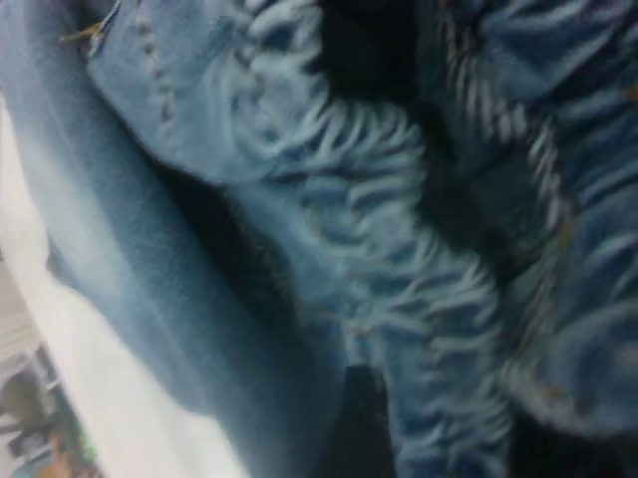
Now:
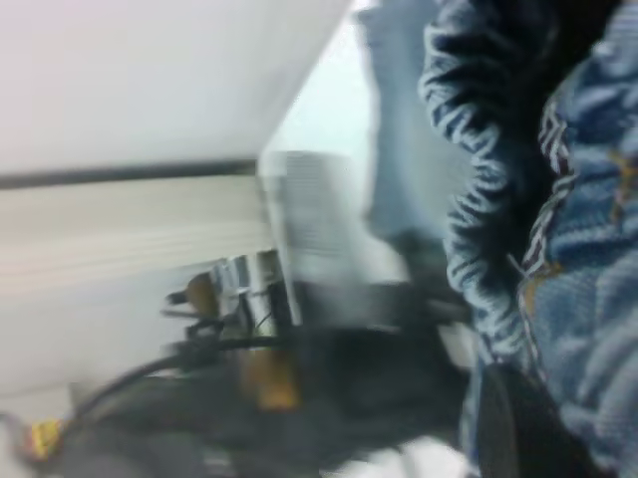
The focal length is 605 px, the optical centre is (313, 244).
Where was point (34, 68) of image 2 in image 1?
out of view
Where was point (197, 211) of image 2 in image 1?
out of view
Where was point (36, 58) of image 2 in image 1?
out of view
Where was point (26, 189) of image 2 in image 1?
out of view
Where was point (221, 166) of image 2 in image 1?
out of view
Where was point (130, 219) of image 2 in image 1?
out of view
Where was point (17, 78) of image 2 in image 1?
out of view
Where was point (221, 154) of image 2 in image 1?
out of view
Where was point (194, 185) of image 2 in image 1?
out of view
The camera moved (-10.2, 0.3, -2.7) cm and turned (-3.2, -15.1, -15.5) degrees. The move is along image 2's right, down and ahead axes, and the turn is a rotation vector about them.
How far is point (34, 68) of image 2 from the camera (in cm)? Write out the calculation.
Match in image 1: out of view, so can't triangulate
Depth by eye ≈ 64.4 cm
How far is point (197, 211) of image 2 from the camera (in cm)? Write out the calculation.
Match in image 1: out of view, so can't triangulate
Depth by eye ≈ 102.2 cm
